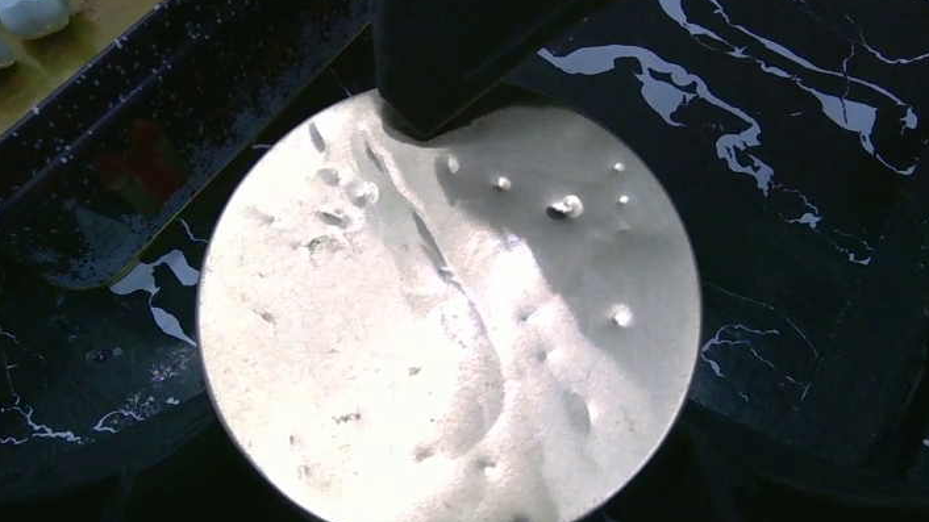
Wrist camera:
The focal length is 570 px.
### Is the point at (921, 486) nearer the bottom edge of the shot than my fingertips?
yes

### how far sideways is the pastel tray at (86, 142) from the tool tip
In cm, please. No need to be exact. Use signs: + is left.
+8

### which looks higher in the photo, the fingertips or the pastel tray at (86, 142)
the pastel tray at (86, 142)

